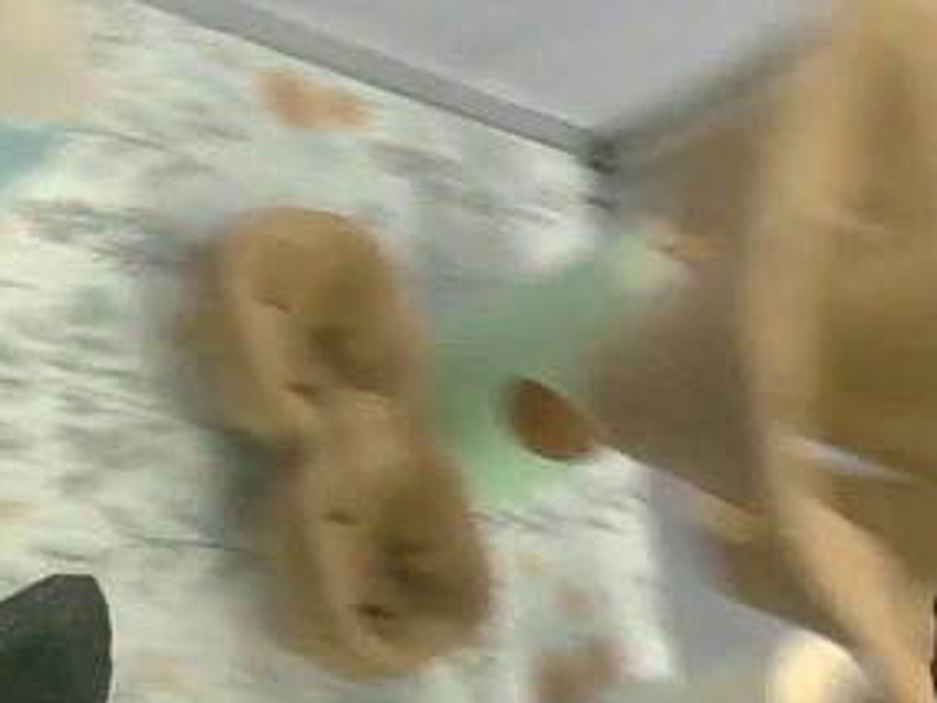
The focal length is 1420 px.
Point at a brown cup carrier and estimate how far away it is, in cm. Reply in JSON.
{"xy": [331, 368], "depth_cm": 69.1}
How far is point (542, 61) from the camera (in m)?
0.910
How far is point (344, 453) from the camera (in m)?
0.633
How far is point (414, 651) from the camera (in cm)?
62.1
